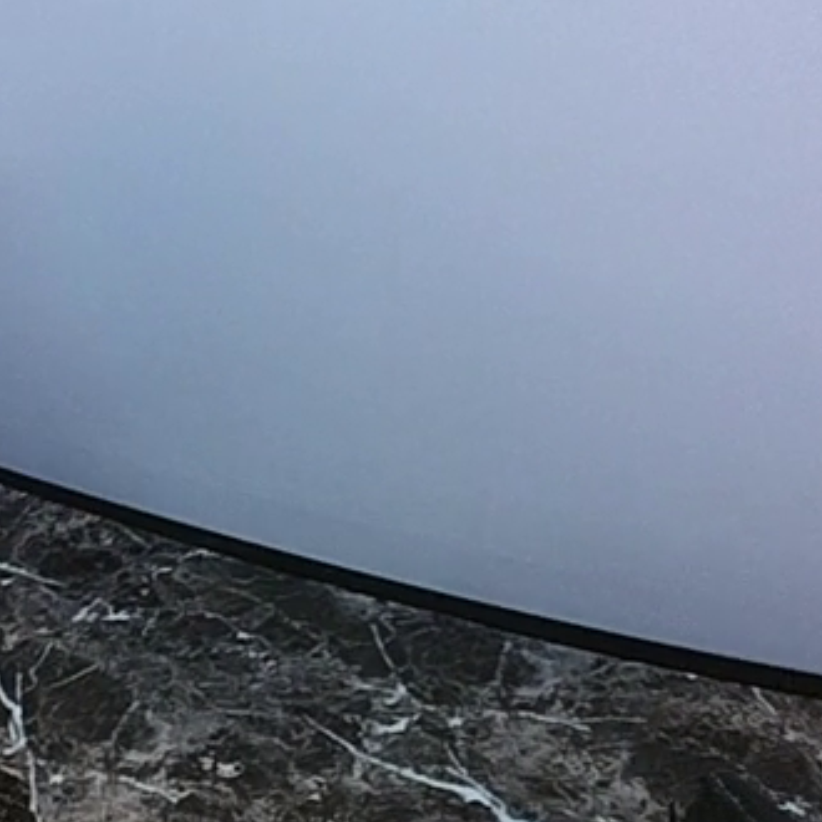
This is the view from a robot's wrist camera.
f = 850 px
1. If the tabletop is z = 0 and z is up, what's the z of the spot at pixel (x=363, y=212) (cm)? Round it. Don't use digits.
twenty-seven centimetres
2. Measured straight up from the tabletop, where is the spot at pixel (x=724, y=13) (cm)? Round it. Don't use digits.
forty centimetres
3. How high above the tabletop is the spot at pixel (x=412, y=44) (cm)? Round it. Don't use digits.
thirty-seven centimetres
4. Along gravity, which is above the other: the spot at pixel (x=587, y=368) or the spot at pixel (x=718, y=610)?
the spot at pixel (x=587, y=368)
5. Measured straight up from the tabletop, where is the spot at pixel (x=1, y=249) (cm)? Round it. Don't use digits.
twenty-two centimetres
